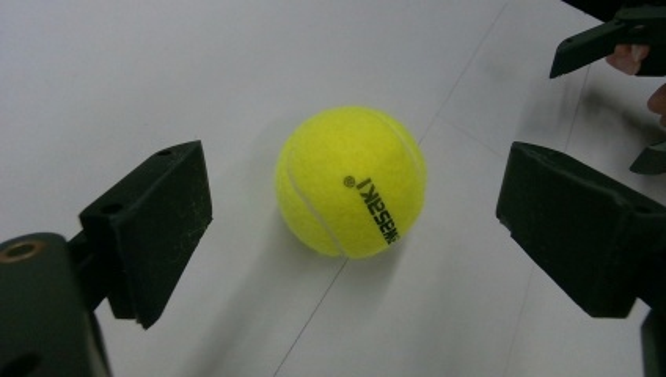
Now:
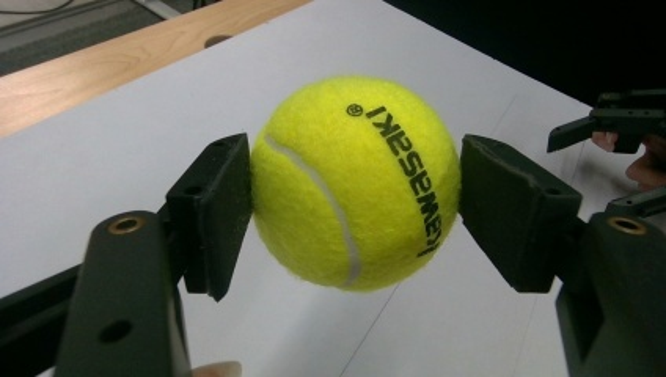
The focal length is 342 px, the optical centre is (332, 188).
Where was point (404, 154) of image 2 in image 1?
moved
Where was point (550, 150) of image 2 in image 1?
[554, 74]
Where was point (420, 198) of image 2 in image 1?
moved
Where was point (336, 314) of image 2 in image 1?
[230, 341]
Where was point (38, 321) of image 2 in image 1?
on the gripper
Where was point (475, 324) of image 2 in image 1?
[443, 333]
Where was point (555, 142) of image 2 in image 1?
[563, 62]
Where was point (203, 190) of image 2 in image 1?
on the gripper
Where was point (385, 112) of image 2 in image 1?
moved
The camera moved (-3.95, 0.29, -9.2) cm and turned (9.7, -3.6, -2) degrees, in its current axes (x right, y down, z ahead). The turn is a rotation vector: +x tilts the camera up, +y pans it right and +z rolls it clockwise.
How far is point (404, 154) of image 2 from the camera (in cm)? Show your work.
Same point in image 1: it moved, so can't triangulate
Depth by eye ≈ 8.3 cm
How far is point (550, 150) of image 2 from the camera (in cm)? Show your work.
Same point in image 1: (554, 74)
Lens distortion: small
Corrected for the turn = (554, 74) rotated by (-9.7, 3.6, 2) degrees = (579, 140)
Parallax in x = 579 - 550 = 29 px
Pixels from centre = 579 - 332 = 247 px
Depth = (focal length * move right - pixels from centre * move ahead) / parallax = (342 * (-3.95) - 247 * (-9.2)) / 29 = (-1350.9 - (-2272.4)) / 29 = 921.5 / 29 = 31.8 cm
